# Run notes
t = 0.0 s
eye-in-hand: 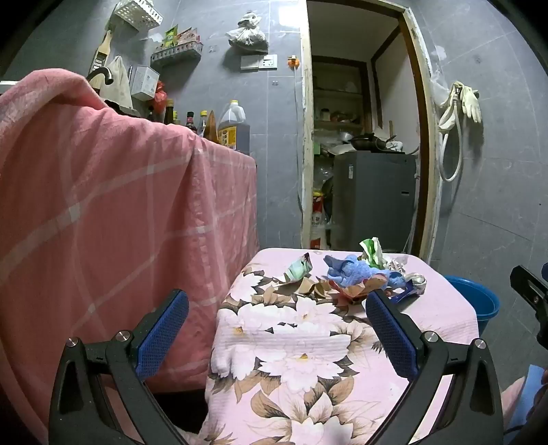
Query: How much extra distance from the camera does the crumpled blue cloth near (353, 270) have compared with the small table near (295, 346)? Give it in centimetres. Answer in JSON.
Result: {"answer_cm": 9.0}
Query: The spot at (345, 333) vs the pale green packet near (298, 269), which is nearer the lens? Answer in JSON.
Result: {"answer": "spot at (345, 333)"}
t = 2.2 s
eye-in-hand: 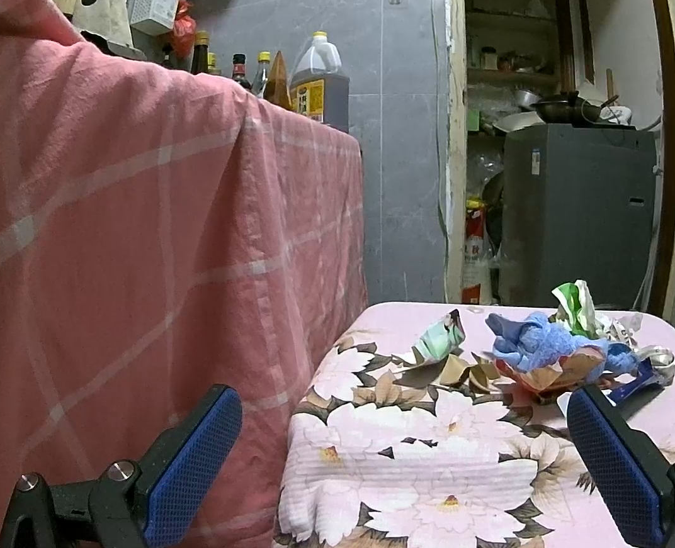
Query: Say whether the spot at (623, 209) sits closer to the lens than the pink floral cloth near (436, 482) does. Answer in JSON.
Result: {"answer": false}
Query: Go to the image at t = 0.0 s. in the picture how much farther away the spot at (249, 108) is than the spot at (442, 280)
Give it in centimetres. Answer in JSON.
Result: {"answer_cm": 47.5}
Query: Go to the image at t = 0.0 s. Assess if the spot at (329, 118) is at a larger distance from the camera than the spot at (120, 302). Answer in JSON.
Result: {"answer": true}
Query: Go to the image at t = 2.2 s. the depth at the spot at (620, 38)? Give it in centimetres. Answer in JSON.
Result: {"answer_cm": 117.2}
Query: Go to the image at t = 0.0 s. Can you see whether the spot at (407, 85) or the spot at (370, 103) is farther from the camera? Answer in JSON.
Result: {"answer": "spot at (370, 103)"}
